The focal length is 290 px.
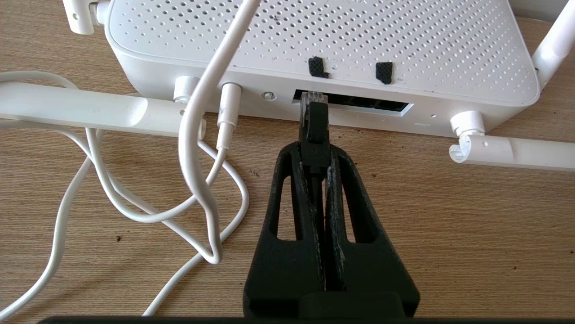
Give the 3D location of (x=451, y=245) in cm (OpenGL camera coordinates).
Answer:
(7.6, -3.7, -13.5)

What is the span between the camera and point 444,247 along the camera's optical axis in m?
0.134

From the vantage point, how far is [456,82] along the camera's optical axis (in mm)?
129

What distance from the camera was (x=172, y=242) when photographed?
4.66 inches

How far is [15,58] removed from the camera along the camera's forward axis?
5.48 inches

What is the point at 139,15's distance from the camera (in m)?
0.117

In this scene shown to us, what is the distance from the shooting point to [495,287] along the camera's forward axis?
0.429 ft

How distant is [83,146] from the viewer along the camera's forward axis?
12.3 cm

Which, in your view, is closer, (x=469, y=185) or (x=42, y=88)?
(x=42, y=88)

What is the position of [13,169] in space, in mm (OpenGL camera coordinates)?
(-114, -1, -120)

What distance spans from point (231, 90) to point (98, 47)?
0.271 feet

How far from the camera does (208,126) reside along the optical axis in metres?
0.141

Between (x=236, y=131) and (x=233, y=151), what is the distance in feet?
0.036

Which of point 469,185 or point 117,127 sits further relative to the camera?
point 469,185

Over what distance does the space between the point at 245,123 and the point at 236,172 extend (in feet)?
0.086

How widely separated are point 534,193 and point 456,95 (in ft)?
0.245

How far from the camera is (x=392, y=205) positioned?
0.456ft

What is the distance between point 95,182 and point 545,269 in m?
0.209

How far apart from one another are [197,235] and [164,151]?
0.042m

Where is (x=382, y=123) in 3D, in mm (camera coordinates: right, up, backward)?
(47, 22, -146)

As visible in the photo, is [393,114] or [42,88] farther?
[393,114]
